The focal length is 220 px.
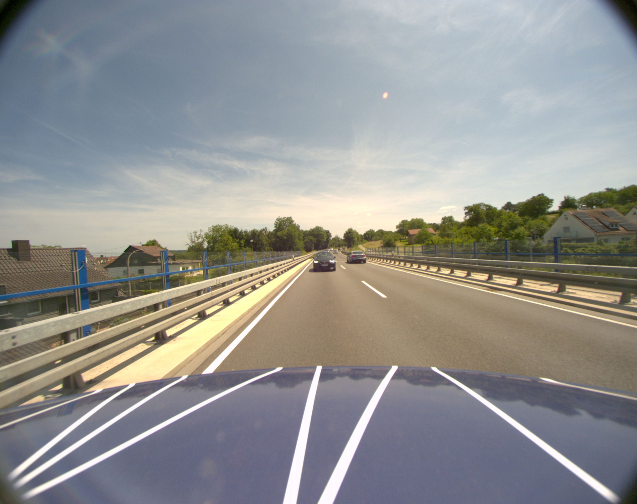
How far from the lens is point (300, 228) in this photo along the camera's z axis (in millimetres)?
67955

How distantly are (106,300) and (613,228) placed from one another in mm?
74571

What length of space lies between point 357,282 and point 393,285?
6.15 feet

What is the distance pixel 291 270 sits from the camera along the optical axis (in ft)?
60.7

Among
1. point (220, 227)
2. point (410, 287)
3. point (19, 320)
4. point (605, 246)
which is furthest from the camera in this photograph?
point (220, 227)

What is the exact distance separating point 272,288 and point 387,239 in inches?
2776

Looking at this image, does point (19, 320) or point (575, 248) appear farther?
point (575, 248)

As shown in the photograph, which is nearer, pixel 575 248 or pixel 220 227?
pixel 575 248

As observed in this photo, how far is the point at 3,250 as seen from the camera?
1678 cm

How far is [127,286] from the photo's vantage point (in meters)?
4.44

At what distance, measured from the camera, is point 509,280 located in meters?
9.05

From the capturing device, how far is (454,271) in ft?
38.2

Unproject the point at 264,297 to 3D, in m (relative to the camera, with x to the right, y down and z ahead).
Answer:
(-1.99, 1.55, 8.06)

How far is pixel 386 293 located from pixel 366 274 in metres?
6.18

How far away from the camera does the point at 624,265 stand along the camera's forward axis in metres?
33.5

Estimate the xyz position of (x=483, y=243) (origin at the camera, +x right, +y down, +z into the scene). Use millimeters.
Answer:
(31510, -2198, 42979)

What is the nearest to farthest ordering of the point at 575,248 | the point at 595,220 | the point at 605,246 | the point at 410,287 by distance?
the point at 410,287
the point at 605,246
the point at 575,248
the point at 595,220

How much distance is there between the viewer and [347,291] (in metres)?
8.77

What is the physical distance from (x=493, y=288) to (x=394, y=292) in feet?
11.5

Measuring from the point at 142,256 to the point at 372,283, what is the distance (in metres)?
59.0

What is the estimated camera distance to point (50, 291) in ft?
53.3

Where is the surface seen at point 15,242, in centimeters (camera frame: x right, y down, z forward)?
(-2328, -93, 1711)

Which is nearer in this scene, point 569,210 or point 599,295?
point 599,295
